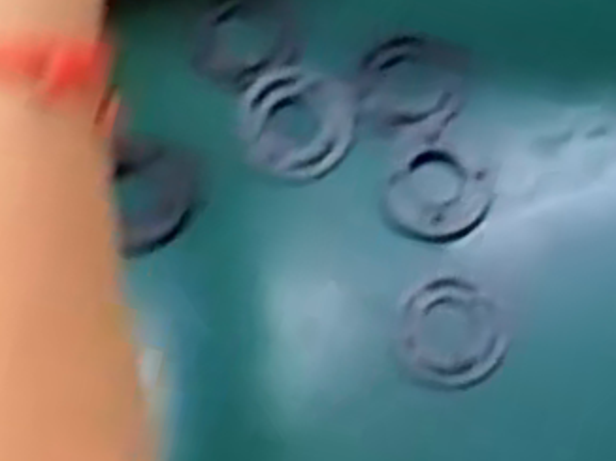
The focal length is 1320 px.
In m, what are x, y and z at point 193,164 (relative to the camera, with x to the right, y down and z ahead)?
(-0.044, -0.025, 0.519)

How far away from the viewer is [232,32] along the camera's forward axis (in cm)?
52.7

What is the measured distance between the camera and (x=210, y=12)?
529mm

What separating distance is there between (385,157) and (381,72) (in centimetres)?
3.4

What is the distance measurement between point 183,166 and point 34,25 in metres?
0.21

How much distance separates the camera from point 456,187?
1.656 feet

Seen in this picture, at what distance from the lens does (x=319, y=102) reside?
0.52 metres

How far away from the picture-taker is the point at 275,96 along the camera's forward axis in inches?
20.55

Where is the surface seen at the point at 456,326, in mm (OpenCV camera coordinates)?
(56, 36, 494)

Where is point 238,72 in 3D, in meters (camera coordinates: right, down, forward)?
(-0.026, -0.061, 0.524)

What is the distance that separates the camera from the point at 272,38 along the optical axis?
0.53 m

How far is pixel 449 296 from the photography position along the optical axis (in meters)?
0.49

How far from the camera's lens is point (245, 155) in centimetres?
52.0

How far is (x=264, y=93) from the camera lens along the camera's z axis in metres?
0.52
